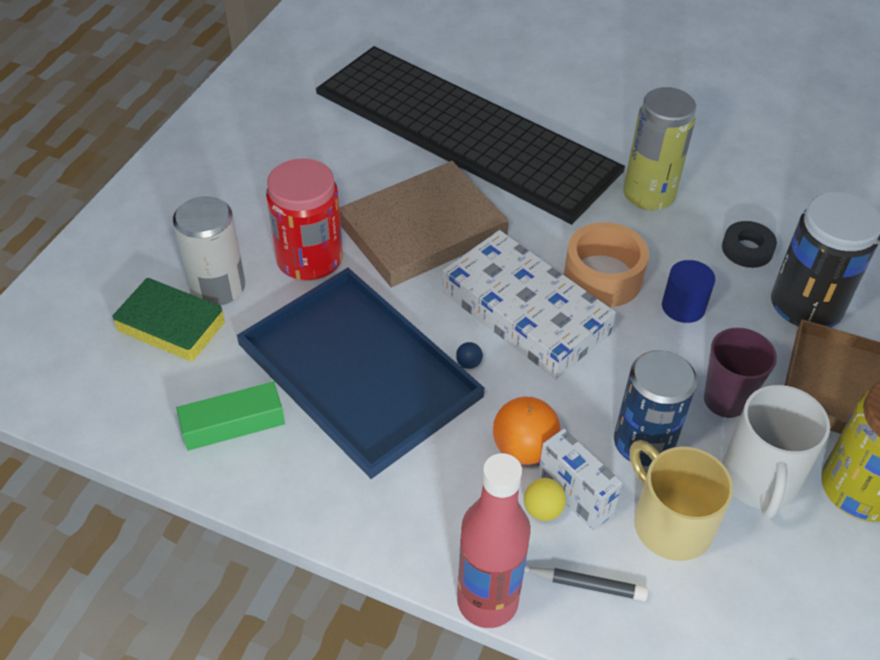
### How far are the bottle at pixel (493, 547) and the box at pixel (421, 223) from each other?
approx. 529mm

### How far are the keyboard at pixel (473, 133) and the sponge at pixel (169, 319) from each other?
approx. 496mm

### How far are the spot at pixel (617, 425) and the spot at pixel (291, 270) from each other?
approx. 430mm

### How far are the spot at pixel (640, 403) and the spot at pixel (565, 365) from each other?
approx. 155mm

